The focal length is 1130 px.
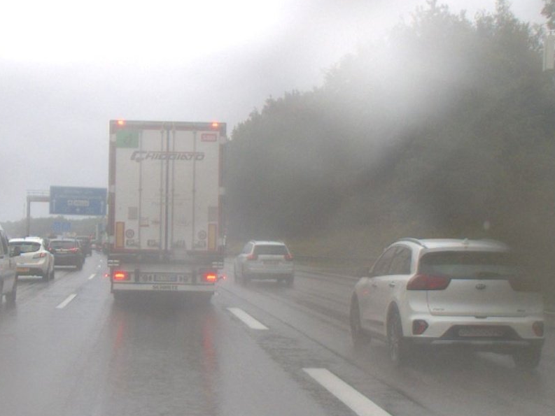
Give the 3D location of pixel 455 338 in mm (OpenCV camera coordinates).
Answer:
(1962, 1389, 12733)

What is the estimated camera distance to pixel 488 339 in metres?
12.6

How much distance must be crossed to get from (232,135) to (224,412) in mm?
5800

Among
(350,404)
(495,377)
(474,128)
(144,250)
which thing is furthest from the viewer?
(474,128)

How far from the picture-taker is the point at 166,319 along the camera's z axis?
24727 mm

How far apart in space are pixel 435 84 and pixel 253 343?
51.2 m

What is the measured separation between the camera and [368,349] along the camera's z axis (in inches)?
500

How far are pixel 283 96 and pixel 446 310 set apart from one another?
12806mm

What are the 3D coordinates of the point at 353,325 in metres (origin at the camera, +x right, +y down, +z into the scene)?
(0.85, 1.26, 12.81)

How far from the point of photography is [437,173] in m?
69.9

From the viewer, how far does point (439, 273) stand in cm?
1288

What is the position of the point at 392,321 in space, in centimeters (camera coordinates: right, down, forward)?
(129, 122, 1287)

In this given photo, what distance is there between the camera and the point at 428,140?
6979 centimetres

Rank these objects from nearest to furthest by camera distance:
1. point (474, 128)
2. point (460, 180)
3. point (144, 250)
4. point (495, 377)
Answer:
point (495, 377)
point (144, 250)
point (460, 180)
point (474, 128)

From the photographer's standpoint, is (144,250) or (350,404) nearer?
(350,404)

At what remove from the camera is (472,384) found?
12.7m

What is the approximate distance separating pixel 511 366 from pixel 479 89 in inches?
2495

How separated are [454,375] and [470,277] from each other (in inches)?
41.9

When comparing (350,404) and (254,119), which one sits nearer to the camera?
(350,404)

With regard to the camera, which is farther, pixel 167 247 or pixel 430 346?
pixel 167 247

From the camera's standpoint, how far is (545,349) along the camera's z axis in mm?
12786

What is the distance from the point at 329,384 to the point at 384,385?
0.87 meters

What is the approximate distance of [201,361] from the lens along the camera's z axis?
24.8 m
